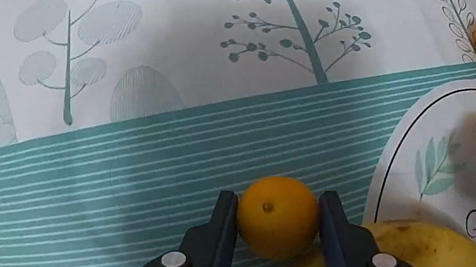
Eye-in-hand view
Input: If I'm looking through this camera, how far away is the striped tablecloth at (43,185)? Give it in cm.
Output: 11.7 cm
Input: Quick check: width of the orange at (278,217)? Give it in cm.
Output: 2.9 cm
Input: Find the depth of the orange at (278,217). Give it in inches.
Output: 4.0 in
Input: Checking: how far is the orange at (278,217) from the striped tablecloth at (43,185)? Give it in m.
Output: 0.110 m
